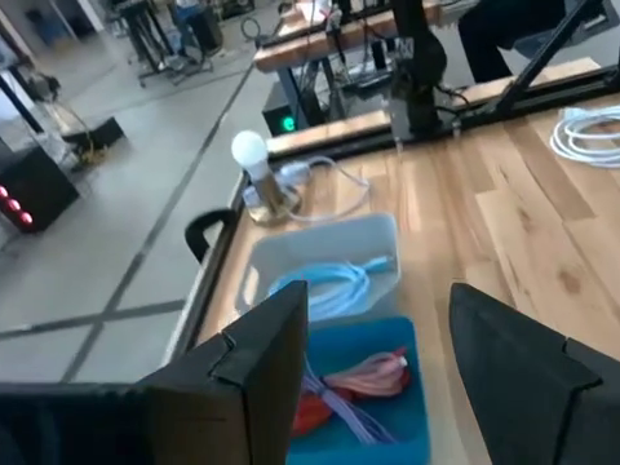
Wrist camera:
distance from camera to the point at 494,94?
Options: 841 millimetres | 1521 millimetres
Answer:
841 millimetres
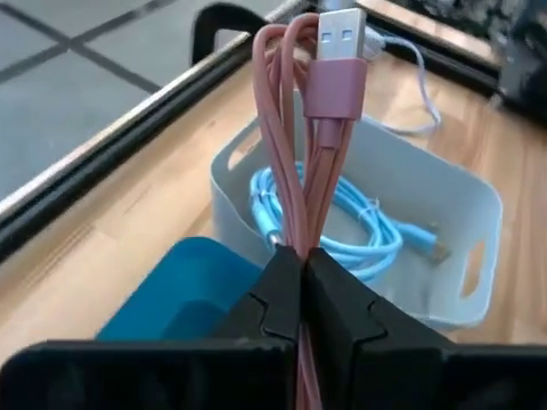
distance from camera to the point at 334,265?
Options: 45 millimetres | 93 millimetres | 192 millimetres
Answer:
93 millimetres
